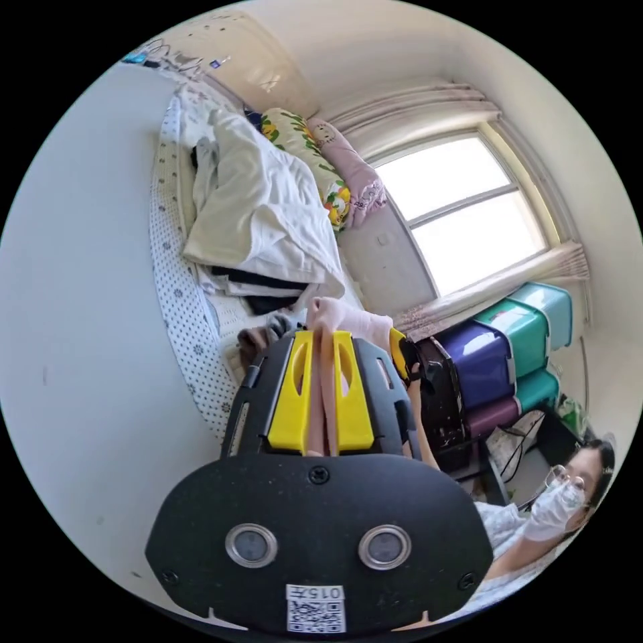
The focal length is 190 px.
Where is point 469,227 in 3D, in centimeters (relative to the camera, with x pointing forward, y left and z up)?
(141.1, -149.2, 102.7)

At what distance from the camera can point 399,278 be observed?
5.127ft

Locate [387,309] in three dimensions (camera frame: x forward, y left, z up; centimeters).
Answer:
(162.4, -56.5, 16.0)

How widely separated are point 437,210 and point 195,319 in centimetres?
217.6

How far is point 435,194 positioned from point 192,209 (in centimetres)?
219.9

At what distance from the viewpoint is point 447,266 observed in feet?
5.18

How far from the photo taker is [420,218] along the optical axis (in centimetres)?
155.6

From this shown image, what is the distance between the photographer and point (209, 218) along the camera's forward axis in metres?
0.24

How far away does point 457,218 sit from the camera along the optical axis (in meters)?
1.44

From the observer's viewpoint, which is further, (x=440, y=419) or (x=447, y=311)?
(x=447, y=311)

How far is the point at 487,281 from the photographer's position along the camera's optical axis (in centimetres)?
127.5

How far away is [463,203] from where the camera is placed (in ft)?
4.46

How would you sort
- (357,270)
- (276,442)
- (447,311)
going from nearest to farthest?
(276,442)
(447,311)
(357,270)

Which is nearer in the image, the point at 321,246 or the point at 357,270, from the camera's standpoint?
the point at 321,246

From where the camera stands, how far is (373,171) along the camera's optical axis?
99.5cm

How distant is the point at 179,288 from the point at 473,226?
7.610 feet

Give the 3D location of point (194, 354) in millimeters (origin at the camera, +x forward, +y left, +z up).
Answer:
(175, 141, -29)

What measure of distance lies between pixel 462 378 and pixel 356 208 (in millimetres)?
1371

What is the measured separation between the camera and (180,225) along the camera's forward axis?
0.691 feet

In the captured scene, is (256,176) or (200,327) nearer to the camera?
(200,327)

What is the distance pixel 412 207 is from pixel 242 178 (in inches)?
77.24

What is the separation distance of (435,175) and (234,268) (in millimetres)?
2345

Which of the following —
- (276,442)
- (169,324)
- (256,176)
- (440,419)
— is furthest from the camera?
(440,419)
